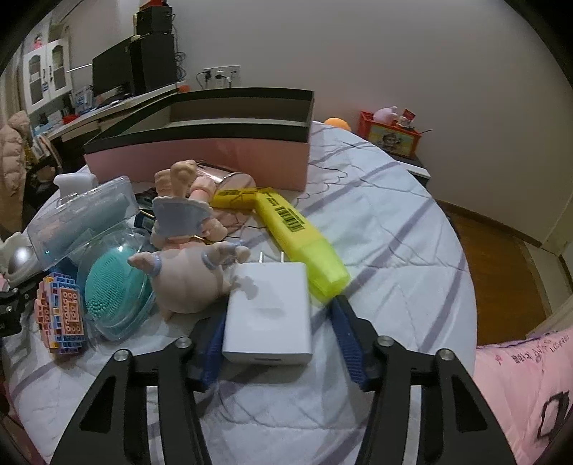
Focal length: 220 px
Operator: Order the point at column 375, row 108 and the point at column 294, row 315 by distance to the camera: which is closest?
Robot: point at column 294, row 315
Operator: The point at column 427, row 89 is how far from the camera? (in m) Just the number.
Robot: 0.815
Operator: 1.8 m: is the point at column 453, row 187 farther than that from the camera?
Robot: No
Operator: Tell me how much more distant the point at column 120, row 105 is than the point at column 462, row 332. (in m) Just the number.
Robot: 0.573
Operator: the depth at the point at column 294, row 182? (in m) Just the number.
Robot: 0.180
